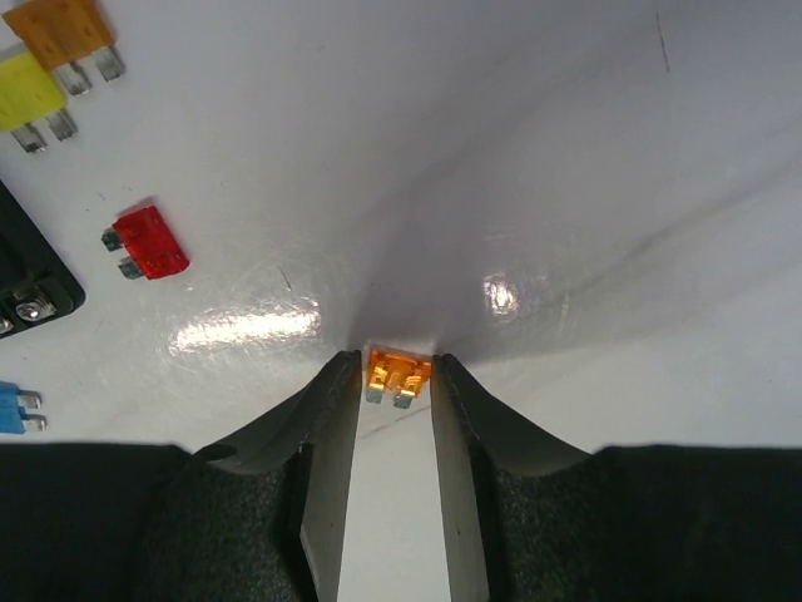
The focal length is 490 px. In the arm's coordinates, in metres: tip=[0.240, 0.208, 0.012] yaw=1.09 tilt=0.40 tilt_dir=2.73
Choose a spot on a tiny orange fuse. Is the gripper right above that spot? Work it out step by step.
Tiny orange fuse: pixel (396, 373)
Spot straight below the gripper: (385, 363)
Offset right in the picture ≈ 0.004 m
Offset up in the picture ≈ -0.003 m
Picture right, in the arm's axes = (cos(yaw), sin(yaw)) = (cos(1.09), sin(1.09)) = (0.462, 0.887)
Picture up, in the arm's axes = (-sin(yaw), cos(yaw)) = (-0.887, 0.462)
Move = offset right × picture right + offset up × picture up = 0.004 × (0.462, 0.887) + (-0.003) × (-0.887, 0.462) = (0.005, 0.002) m
New position = tip + move = (0.240, 0.208) + (0.005, 0.002) = (0.245, 0.210) m
Distance to move = √(0.005² + 0.002²) = 0.005 m
Lined up (within 0.02 m)? 0.005 < 0.02, so yes
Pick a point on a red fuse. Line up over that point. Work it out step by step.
Red fuse: pixel (140, 231)
Spot straight below the gripper: (385, 363)
Offset right in the picture ≈ -0.063 m
Offset up in the picture ≈ 0.044 m
Picture right, in the arm's axes = (cos(yaw), sin(yaw)) = (cos(1.09), sin(1.09)) = (0.462, 0.887)
Picture up, in the arm's axes = (-sin(yaw), cos(yaw)) = (-0.887, 0.462)
Move = offset right × picture right + offset up × picture up = -0.063 × (0.462, 0.887) + 0.044 × (-0.887, 0.462) = (-0.068, -0.036) m
New position = tip + move = (0.240, 0.208) + (-0.068, -0.036) = (0.172, 0.172) m
Distance to move = √((-0.068)² + (-0.036)²) = 0.077 m
Lined up before the move (within 0.02 m)? 0.077 ≥ 0.02, so no
